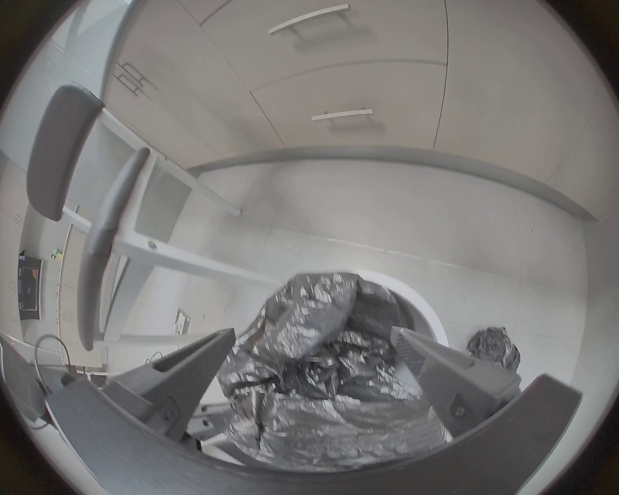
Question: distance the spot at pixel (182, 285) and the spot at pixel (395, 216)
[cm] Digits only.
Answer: 93.7

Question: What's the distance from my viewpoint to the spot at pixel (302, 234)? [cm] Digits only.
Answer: 52.9

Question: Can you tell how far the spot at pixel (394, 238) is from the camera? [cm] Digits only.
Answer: 42.2

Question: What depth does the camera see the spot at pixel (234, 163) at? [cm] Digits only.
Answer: 80.3

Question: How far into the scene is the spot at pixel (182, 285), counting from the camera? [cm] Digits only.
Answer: 68.3

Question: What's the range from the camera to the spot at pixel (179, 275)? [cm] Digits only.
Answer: 71.6

